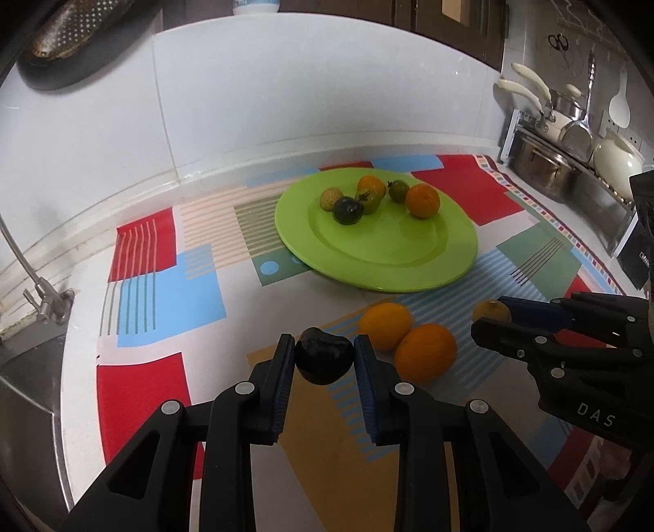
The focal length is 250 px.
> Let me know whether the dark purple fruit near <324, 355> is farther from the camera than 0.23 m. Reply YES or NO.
NO.
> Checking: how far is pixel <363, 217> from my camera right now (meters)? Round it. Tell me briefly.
0.27 m.
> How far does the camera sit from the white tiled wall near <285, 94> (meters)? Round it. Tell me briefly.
0.25 m, roughly.
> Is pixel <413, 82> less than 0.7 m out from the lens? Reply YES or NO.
YES.
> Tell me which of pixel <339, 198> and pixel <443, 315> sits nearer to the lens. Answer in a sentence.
Pretty sure it's pixel <443, 315>.
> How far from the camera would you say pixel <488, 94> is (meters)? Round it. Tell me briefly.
Maybe 0.35 m.
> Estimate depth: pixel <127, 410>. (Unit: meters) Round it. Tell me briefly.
Somewhere near 0.12 m.
